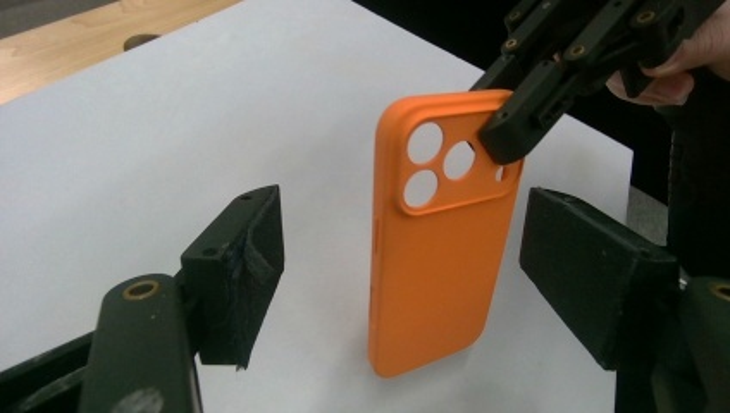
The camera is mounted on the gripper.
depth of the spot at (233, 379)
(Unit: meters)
0.214 m.
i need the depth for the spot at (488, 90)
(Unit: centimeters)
16.1 cm.
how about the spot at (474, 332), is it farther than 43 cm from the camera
No.
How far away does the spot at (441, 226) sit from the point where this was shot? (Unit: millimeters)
166 mm.
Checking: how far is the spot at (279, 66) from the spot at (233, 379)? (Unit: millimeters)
307 mm.
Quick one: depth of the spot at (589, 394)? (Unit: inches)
10.3 in.
